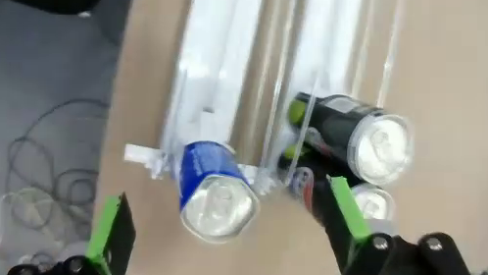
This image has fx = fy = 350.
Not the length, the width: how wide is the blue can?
4.7 cm.
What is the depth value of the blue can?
22.8 cm.
